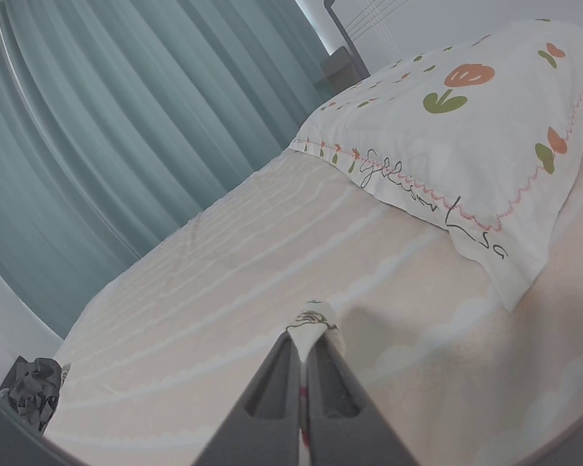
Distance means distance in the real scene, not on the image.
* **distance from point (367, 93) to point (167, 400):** 0.631 m
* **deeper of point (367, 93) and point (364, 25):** Point (364, 25)
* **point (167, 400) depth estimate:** 0.213 m
